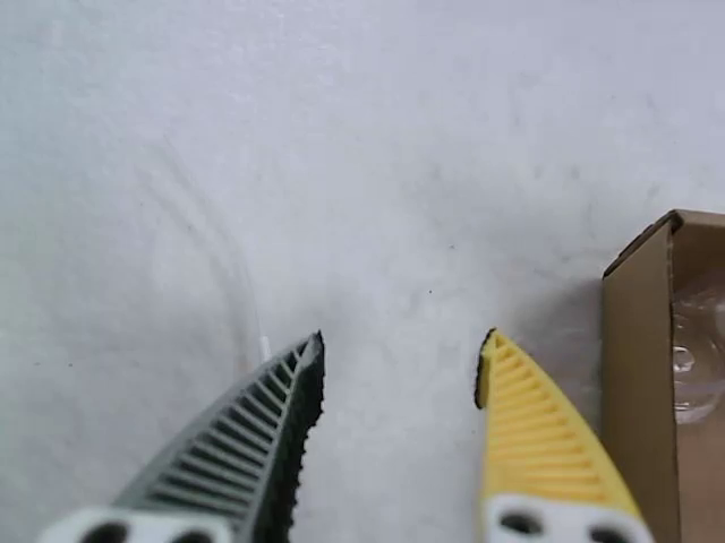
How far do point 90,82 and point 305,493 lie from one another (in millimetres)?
218

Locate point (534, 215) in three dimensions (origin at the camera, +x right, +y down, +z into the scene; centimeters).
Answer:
(7.1, -2.3, 21.3)

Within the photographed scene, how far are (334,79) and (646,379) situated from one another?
0.599 ft

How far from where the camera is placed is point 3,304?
0.669 feet

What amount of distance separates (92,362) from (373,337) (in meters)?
0.10

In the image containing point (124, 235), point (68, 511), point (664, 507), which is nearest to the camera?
point (664, 507)

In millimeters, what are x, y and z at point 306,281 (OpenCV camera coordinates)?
(-23, 4, 202)

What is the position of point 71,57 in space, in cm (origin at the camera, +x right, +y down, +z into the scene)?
(-14.7, -10.9, 25.9)

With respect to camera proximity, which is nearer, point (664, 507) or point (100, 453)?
point (664, 507)

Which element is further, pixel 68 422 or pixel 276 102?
pixel 276 102

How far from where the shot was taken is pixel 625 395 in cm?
16.3

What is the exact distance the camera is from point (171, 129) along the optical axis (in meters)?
0.24

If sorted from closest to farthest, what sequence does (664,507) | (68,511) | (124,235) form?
(664,507) < (68,511) < (124,235)

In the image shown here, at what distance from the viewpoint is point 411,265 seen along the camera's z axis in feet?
0.67

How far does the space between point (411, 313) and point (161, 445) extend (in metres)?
0.10

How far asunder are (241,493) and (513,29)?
24.8 centimetres

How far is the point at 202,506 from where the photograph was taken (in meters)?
0.08

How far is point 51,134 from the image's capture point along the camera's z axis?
0.24 metres

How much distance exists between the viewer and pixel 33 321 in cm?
20.0

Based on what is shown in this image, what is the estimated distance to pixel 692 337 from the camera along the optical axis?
0.18 metres

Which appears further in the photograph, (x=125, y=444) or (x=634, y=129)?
(x=634, y=129)

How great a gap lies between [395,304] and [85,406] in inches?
4.68

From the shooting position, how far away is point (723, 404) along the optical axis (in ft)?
0.58
